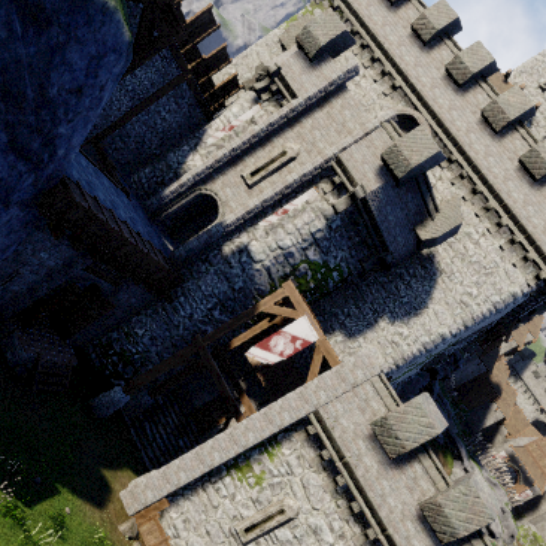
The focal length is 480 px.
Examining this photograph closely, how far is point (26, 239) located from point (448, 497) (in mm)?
15065

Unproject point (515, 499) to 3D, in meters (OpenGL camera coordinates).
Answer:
(26.46, -24.85, -50.45)

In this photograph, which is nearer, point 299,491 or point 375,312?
point 299,491

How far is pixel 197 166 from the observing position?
74.4ft

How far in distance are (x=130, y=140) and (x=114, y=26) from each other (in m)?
11.9

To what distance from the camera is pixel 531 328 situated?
2454 inches

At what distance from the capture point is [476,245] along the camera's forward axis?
23.8 metres

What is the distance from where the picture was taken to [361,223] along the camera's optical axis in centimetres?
2139

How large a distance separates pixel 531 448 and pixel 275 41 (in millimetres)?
52438

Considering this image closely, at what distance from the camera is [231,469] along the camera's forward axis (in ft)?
55.3

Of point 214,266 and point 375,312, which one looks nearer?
point 214,266

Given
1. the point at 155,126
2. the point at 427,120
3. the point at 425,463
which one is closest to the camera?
the point at 425,463

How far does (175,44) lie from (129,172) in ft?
22.4

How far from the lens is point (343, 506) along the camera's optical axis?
15.8m

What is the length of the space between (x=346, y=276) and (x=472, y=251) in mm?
6053

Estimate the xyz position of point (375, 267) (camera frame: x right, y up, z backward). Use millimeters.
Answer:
(4848, 70, -23680)

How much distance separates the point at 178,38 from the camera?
51.5 feet

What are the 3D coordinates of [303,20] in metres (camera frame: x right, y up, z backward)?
(1.37, 12.06, -25.96)

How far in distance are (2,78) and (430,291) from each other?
63.4 feet

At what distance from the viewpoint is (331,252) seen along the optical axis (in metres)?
22.0

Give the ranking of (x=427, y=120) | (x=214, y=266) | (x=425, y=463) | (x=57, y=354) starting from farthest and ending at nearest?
1. (x=427, y=120)
2. (x=214, y=266)
3. (x=57, y=354)
4. (x=425, y=463)

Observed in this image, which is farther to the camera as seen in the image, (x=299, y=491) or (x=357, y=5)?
(x=357, y=5)

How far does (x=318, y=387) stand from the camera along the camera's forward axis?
16.7 metres
